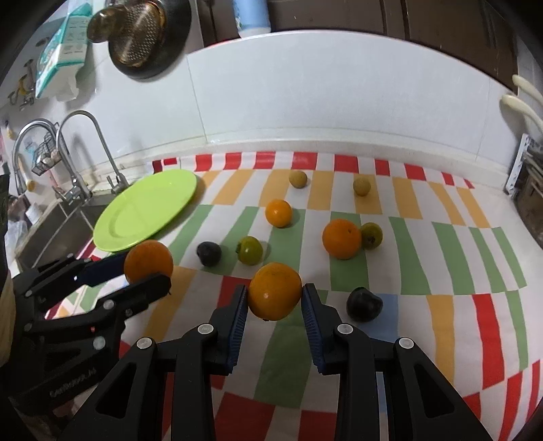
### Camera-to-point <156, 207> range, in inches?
12.5

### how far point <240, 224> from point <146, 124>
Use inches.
14.8

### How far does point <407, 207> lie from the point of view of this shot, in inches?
9.9

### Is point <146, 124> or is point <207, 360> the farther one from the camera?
point <146, 124>

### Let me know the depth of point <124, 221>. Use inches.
12.0

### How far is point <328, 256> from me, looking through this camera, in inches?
8.4

